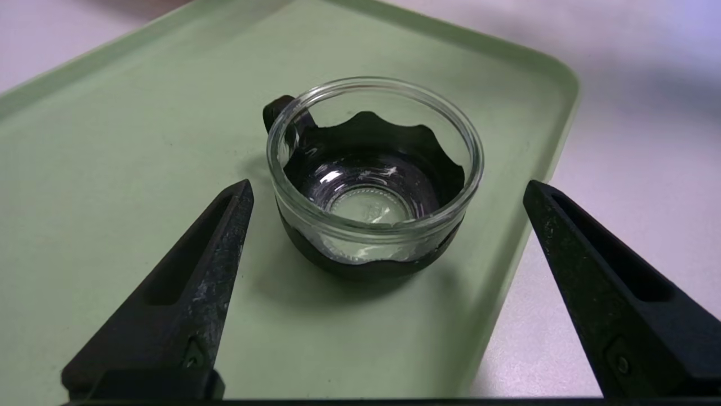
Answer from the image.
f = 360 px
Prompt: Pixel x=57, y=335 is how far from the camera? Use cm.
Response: ~13.7 cm

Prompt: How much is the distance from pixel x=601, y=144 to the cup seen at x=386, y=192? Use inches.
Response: ~5.5 in

